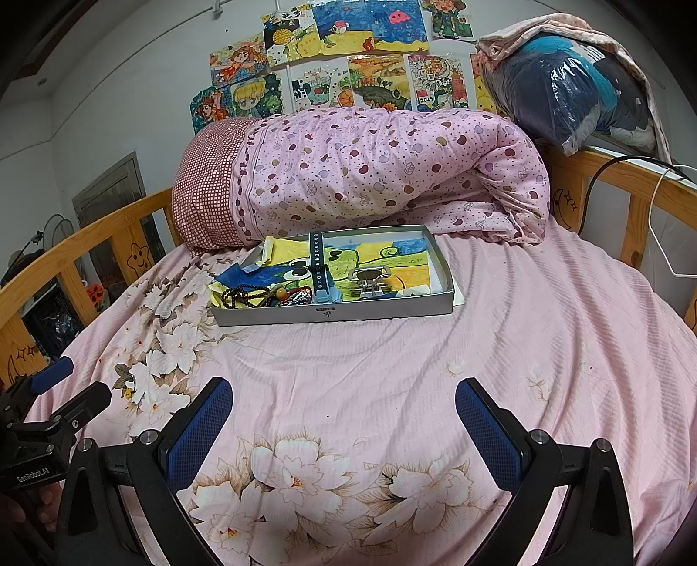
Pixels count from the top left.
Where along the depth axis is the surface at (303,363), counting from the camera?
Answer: 29.2 cm
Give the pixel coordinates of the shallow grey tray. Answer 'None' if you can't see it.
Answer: (331,315)
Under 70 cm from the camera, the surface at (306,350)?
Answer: yes
